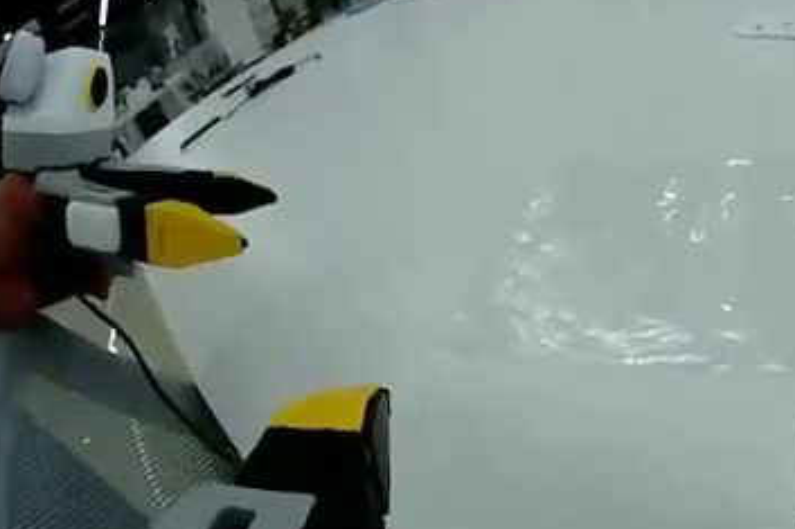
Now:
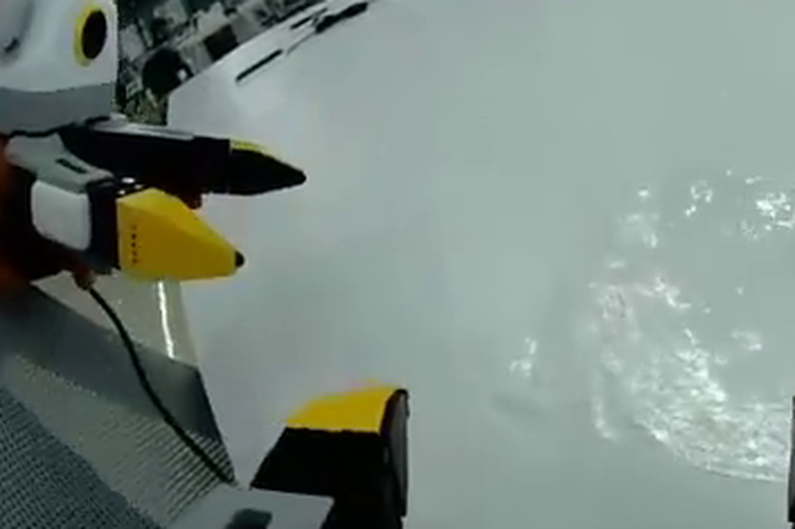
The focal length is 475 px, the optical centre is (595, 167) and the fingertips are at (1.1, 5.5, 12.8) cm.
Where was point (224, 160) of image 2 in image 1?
[211, 186]
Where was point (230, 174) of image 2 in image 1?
[217, 197]
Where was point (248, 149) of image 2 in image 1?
[229, 176]
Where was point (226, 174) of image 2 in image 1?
[214, 197]
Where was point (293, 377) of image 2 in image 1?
[276, 379]
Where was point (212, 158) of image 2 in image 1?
[202, 185]
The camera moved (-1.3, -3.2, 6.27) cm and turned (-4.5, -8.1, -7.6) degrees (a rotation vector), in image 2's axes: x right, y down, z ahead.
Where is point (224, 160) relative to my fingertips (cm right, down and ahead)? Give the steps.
In image 1: (211, 186)
Lens distortion: too large to triangulate
Estimated depth ≈ 19.1 cm
Right of the camera ≈ -19.3 cm
Down from the camera ≈ -0.4 cm
From the fingertips = (right, down, depth) − fingertips = (-19.3, -0.4, 19.1) − (1.1, 5.5, 12.8) = (-20.4, -5.9, 6.3) cm
Between the fingers? no
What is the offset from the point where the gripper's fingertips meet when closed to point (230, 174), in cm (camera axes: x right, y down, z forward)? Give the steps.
In image 1: (217, 197)
Lens distortion: too large to triangulate
Estimated depth ≈ 19.4 cm
Right of the camera ≈ -19.1 cm
Down from the camera ≈ 0.3 cm
From the fingertips = (right, down, depth) − fingertips = (-19.1, 0.3, 19.4) − (1.1, 5.5, 12.8) = (-20.2, -5.2, 6.6) cm
Between the fingers? no
